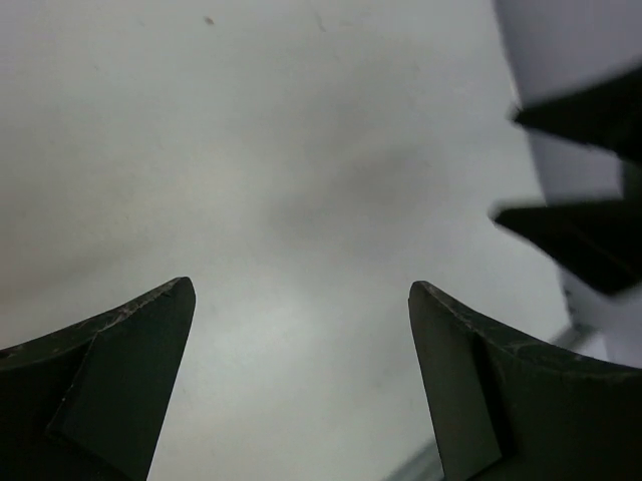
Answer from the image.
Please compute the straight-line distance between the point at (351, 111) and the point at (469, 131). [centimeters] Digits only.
16.6

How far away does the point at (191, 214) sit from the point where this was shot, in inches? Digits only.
12.6

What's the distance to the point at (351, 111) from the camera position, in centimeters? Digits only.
39.0

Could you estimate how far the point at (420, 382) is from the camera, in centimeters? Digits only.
42.6

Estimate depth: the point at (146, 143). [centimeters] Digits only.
30.4

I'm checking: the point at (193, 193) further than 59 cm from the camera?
No

